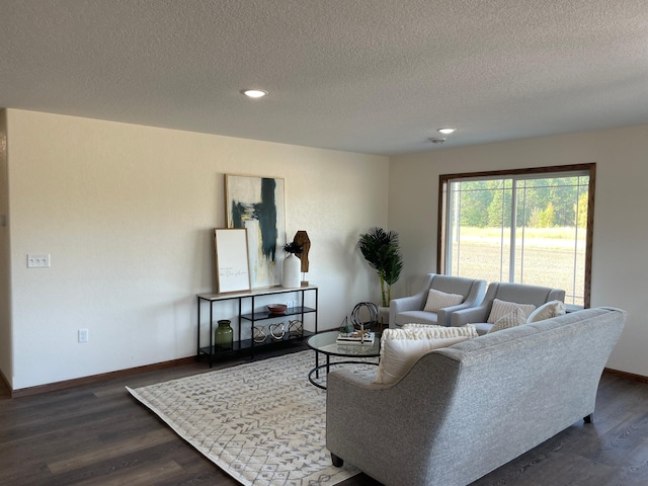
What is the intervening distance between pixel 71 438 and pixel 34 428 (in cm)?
35

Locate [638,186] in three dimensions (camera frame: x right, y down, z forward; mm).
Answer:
(2880, -515, 4391)

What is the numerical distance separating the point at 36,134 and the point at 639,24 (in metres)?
4.12

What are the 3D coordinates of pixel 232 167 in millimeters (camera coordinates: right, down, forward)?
(-966, -795, 5051)

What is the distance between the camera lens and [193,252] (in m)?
4.83

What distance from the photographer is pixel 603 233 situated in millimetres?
4613

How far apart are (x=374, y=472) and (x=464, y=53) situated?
2.25 meters

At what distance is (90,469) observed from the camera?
2.80 meters

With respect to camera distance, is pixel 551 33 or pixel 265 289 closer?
pixel 551 33

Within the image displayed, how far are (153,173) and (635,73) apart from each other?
12.6ft

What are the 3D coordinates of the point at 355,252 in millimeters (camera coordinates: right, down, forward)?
(419, 126, 6301)

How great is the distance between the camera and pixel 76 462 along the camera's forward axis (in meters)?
2.88

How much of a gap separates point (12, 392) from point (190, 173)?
2.41m

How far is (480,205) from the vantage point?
224 inches

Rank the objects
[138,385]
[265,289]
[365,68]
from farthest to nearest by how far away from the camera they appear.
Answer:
[265,289], [138,385], [365,68]

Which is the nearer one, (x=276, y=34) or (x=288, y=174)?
(x=276, y=34)

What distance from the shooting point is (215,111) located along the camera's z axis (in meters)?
3.81

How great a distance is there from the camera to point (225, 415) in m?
3.53

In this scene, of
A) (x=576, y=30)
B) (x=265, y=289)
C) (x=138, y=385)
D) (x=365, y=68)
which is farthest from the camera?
(x=265, y=289)

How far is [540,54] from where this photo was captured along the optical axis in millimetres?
2459

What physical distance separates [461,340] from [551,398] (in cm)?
81

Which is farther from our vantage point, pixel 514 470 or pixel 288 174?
pixel 288 174

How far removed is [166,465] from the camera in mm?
2857
